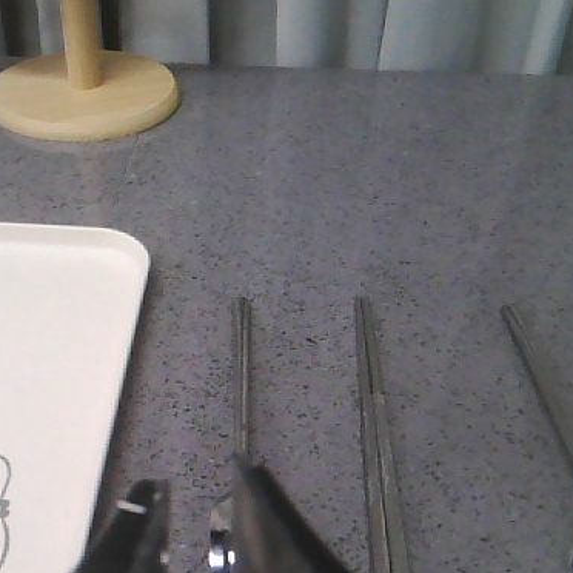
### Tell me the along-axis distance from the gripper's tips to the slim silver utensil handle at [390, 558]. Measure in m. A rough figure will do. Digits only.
0.14

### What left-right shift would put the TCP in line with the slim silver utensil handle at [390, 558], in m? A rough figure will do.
right 0.07

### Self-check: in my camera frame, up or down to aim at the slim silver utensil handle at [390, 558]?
down

